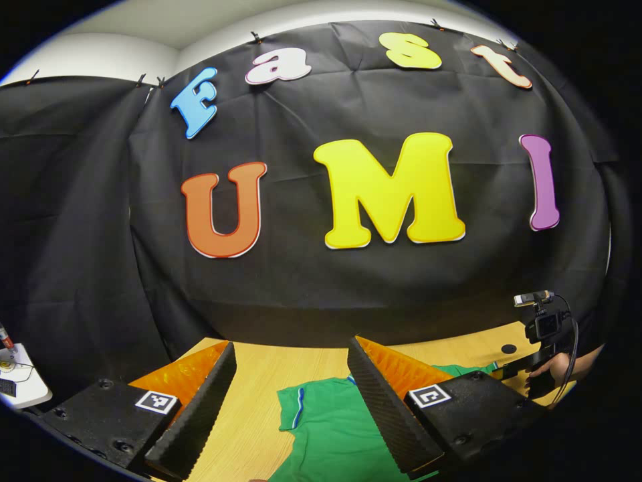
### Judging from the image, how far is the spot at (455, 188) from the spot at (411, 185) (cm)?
Roughly 11.1 cm in a straight line.

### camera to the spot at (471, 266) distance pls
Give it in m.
That's 0.411 m.

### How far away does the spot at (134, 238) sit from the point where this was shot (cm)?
Roughly 50.3 cm from the viewpoint.

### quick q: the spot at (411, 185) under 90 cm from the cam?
Yep

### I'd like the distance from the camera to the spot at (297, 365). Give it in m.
0.434 m or so.

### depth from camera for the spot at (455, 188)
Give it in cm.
It's 39.6 cm away.

